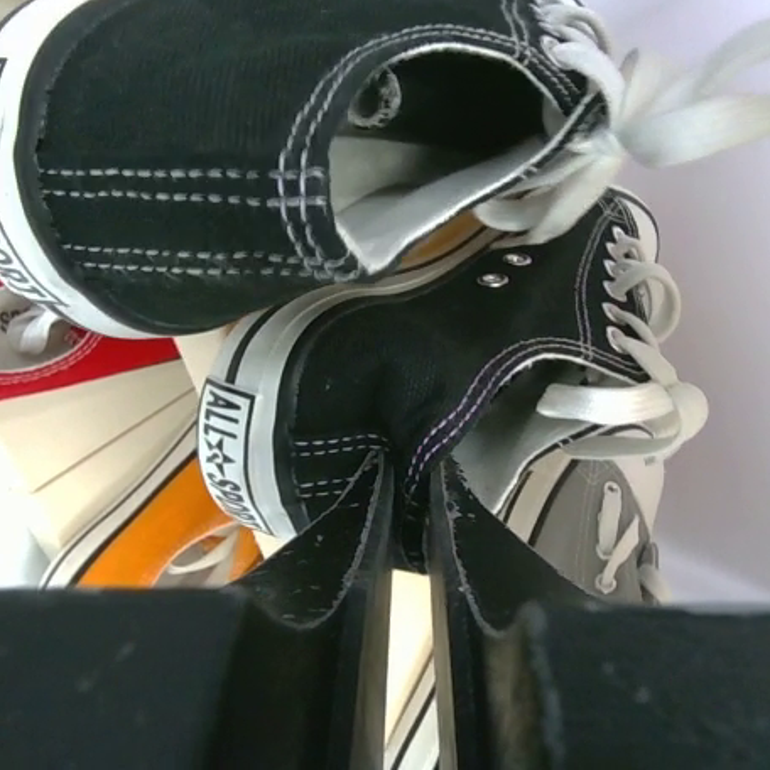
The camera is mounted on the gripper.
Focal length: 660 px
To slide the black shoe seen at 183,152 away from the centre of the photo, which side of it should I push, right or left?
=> Right.
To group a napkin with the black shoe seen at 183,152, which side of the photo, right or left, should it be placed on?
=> Left.
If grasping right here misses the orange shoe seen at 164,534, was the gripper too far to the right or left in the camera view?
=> Right.
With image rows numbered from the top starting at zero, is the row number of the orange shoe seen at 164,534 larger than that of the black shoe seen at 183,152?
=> Yes.
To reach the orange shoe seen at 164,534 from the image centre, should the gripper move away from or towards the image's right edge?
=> Away from.
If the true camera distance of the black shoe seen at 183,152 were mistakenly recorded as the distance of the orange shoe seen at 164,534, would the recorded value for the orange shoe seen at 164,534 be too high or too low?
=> Too low.
